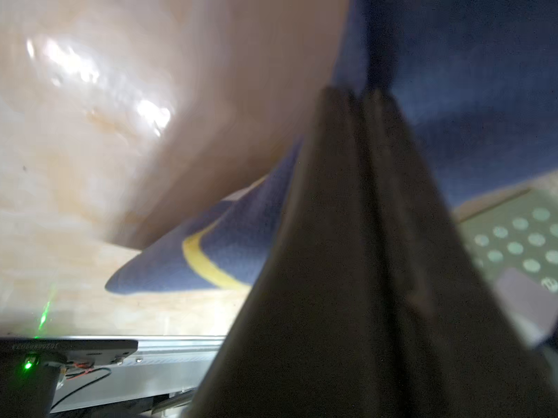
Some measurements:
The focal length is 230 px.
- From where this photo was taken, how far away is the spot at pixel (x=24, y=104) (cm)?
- 8.1 cm.
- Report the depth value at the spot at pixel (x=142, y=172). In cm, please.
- 10.7 cm.
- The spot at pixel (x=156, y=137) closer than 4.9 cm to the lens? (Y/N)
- N.
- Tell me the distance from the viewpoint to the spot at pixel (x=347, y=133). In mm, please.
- 75 mm.
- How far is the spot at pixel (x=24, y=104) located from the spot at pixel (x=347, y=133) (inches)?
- 4.7 in.
